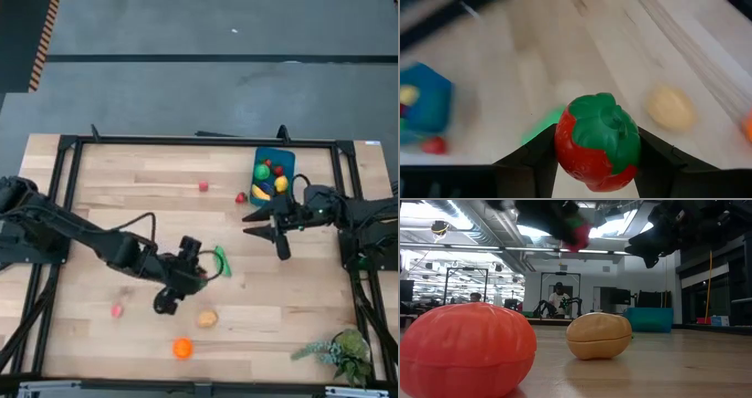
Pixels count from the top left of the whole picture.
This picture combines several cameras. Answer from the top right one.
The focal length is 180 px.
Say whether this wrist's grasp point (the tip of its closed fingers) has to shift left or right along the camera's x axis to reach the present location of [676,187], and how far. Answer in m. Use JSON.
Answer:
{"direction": "right", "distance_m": 0.023}

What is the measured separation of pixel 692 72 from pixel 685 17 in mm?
90

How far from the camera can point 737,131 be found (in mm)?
191

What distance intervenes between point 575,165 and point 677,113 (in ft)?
0.507

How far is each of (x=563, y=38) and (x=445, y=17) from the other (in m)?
0.342

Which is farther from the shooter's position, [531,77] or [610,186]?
[531,77]

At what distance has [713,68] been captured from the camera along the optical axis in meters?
0.221

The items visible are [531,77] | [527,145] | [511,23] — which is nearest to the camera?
[527,145]

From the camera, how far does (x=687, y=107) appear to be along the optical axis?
0.596 feet

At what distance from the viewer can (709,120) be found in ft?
0.666

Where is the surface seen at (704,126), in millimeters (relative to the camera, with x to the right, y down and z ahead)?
(146, 29, 203)

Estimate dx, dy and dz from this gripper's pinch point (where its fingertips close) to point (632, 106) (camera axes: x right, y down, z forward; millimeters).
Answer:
(63, -12, 128)

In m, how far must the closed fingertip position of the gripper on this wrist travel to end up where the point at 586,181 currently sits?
0.037

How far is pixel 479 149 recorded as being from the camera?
0.293m

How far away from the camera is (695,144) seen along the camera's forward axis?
0.653ft

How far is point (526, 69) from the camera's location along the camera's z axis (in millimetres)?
318

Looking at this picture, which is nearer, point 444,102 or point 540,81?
point 540,81

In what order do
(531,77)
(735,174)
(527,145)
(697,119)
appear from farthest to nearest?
(531,77) → (697,119) → (527,145) → (735,174)

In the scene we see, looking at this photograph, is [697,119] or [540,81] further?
[540,81]

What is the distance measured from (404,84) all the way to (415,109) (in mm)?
110

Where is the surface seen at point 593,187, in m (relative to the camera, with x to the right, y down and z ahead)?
(0.007, 0.040, 0.081)

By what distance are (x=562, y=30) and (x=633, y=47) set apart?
133 millimetres

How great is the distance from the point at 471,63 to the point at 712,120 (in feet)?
1.395

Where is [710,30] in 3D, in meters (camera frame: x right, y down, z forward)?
(0.180, -0.095, 0.239)

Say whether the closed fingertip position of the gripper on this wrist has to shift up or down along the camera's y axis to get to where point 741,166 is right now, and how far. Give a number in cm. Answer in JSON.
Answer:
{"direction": "down", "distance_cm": 4.8}

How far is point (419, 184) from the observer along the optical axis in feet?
0.117

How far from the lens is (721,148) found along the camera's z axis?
7.46 inches
